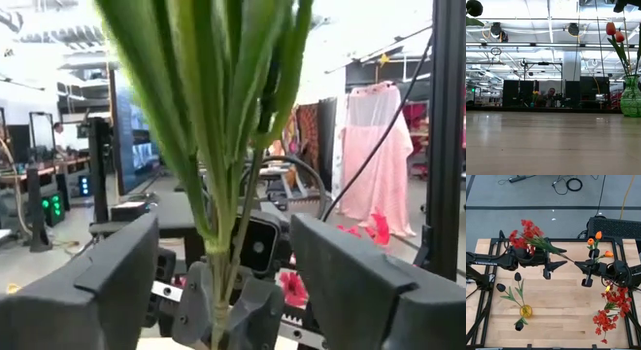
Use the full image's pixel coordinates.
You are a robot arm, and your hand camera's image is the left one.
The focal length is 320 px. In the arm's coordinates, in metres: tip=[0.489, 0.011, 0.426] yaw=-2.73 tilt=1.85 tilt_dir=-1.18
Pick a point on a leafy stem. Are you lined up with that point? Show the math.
Leafy stem: at (219, 194)
Spot straight below the gripper: (226, 233)
Error right in the image ≈ -0.002 m
Error up in the image ≈ -0.001 m
Image right, in the arm's axes = (cos(yaw), sin(yaw)) = (cos(-2.73), sin(-2.73)) = (-0.916, -0.400)
Image up, in the arm's axes = (-sin(yaw), cos(yaw)) = (0.400, -0.916)
Move = error right × image right + error up × image up = -0.002 × (-0.916, -0.400) + (-0.001) × (0.400, -0.916) = (0.001, 0.002) m
Target = tip + move = (0.489, 0.011) + (0.001, 0.002) = (0.490, 0.013) m
Length of the move = √(0.001² + 0.002²) = 0.002 m
Lined up (within 0.02 m)? 0.002 < 0.02, so yes
